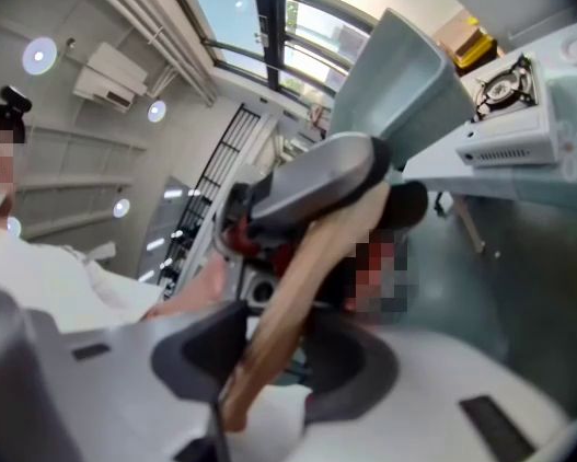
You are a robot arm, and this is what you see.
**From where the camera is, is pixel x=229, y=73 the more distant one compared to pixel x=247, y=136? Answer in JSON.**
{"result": false}

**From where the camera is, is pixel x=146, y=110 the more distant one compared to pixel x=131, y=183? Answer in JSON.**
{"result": false}

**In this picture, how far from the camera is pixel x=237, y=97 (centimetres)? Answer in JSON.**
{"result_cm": 396}

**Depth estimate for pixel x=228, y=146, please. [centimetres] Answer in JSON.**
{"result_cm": 455}

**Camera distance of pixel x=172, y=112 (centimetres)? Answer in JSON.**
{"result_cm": 392}

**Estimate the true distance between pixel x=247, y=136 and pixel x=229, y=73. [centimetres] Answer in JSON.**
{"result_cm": 188}

